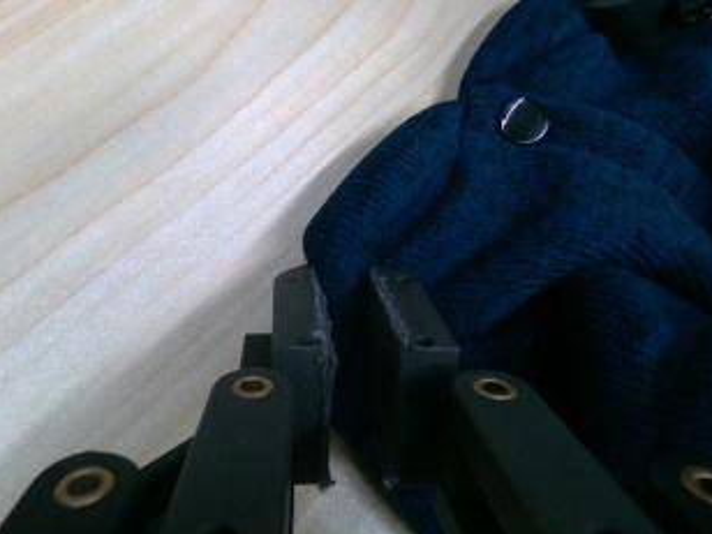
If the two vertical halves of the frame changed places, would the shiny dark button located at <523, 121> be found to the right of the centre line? no
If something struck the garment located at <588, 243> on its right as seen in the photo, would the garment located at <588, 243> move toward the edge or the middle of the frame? the middle
